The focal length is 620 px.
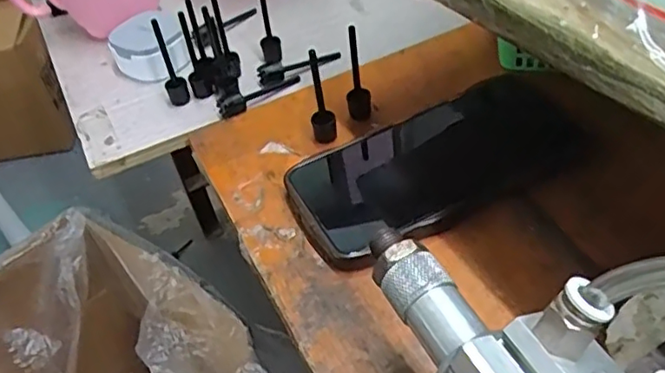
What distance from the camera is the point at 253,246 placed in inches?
13.03

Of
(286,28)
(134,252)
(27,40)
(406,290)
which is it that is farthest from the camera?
(27,40)

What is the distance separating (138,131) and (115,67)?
0.083 metres

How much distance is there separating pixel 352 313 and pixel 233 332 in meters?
0.350

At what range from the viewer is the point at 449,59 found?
427 millimetres

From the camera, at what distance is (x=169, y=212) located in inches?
52.41

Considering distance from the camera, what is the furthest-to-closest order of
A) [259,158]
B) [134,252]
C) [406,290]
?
[134,252] → [259,158] → [406,290]

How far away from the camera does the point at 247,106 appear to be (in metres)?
0.413

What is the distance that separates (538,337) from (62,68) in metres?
0.424

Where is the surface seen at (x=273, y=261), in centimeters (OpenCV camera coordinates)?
(-3.1, 4.0, 32.5)

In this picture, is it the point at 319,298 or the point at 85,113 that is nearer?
the point at 319,298

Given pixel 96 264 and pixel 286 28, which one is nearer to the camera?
pixel 286 28

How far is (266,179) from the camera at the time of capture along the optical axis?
1.195 ft

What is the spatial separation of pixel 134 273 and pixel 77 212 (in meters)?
0.102

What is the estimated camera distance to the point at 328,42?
1.530ft

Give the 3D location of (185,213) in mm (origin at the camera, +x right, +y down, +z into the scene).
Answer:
(-317, 59, 1324)

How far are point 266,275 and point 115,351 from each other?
25.93 inches

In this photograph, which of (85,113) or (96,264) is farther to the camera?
(96,264)

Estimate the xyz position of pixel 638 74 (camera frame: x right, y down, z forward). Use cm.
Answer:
(9.5, -3.5, 19.1)

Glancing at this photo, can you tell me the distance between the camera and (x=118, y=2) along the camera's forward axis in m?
0.522

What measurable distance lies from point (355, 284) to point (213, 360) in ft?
1.194

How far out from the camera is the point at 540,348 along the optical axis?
0.174 meters

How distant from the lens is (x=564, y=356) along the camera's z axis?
0.171 meters
